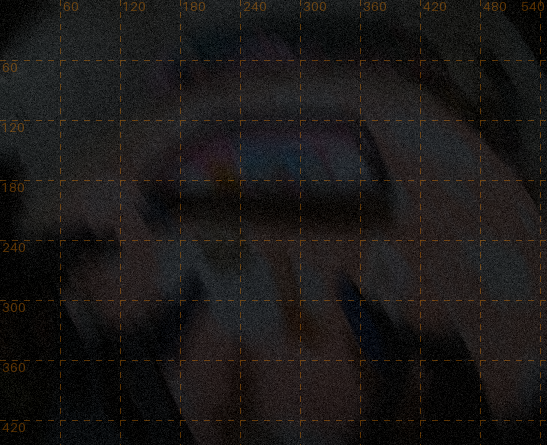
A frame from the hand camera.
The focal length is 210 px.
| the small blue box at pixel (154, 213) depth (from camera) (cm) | 22.2 |
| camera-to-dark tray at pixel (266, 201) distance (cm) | 20.9 |
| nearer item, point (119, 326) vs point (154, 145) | point (119, 326) |
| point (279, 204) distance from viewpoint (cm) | 20.8 |
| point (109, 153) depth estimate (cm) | 58.4 |
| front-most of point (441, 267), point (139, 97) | point (441, 267) |
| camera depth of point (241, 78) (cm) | 115.3 |
